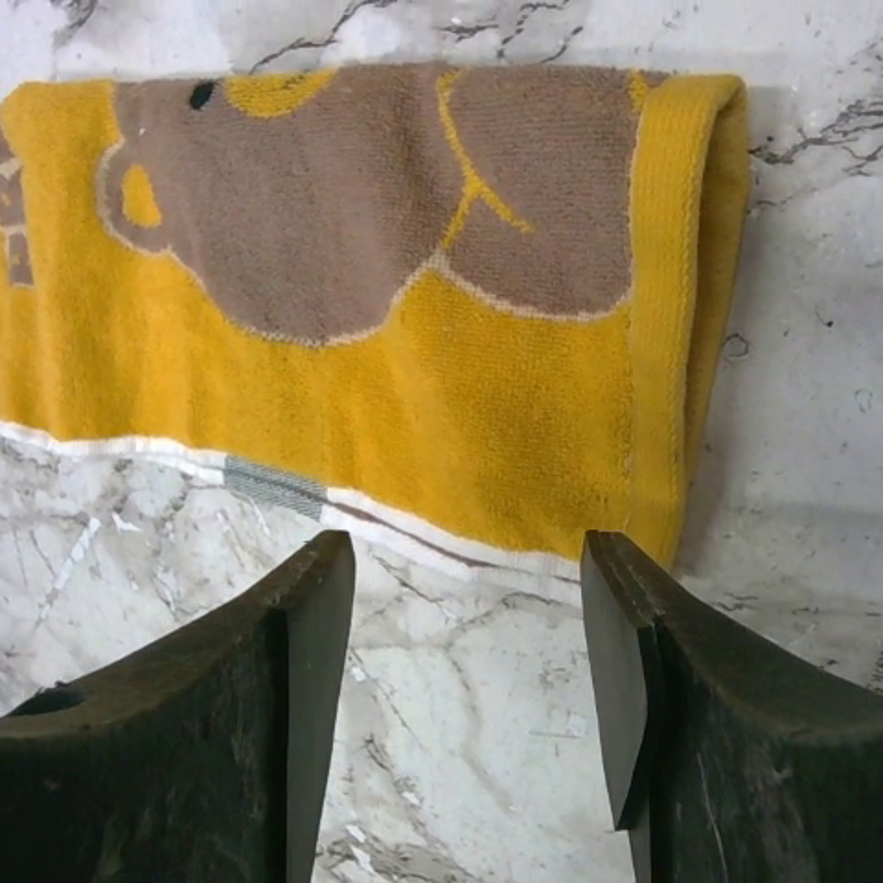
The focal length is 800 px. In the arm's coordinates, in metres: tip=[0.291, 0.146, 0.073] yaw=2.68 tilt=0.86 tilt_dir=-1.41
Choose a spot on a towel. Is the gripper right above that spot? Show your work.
Towel: at (346, 286)
Spot straight below the gripper: (596, 484)
Offset right in the image: about -0.075 m
Offset up in the image: about 0.047 m
Image right, in the arm's axes = (cos(yaw), sin(yaw)) = (cos(2.68), sin(2.68)) = (-0.895, 0.445)
Image up, in the arm's axes = (-sin(yaw), cos(yaw)) = (-0.445, -0.895)
Move = offset right * image right + offset up * image up = -0.075 * (-0.895, 0.445) + 0.047 * (-0.445, -0.895) = (0.046, -0.075) m
Target = tip + move = (0.291, 0.146) + (0.046, -0.075) = (0.337, 0.071) m
Length of the move = sqrt(0.046^2 + (-0.075)^2) = 0.088 m
Lined up (within 0.02 m)? 0.088 >= 0.02, so no
